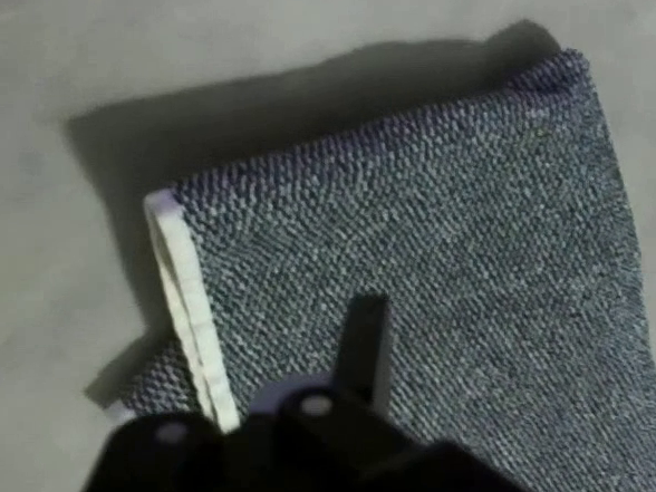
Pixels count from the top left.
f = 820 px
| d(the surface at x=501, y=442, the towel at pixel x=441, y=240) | 10.3 cm |
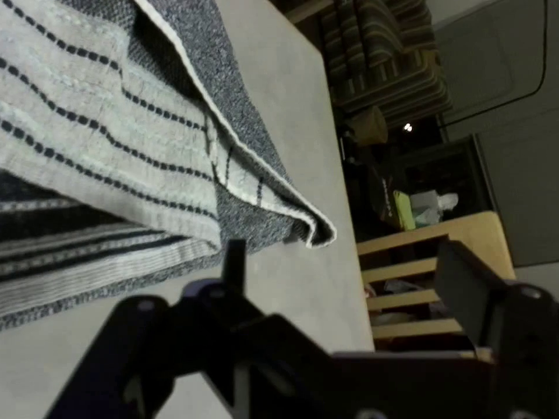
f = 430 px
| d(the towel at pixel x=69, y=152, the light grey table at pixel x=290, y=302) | 25.0 cm |
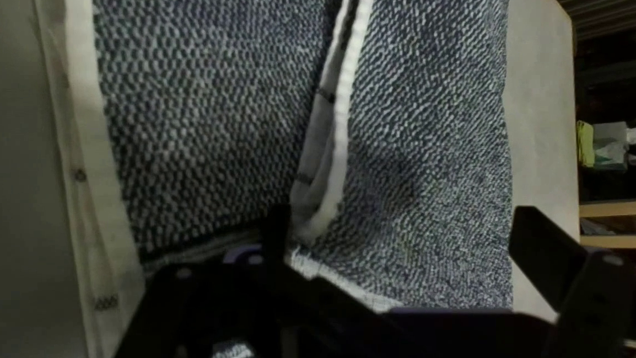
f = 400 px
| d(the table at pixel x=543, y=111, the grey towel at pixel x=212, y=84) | 42.1 cm |
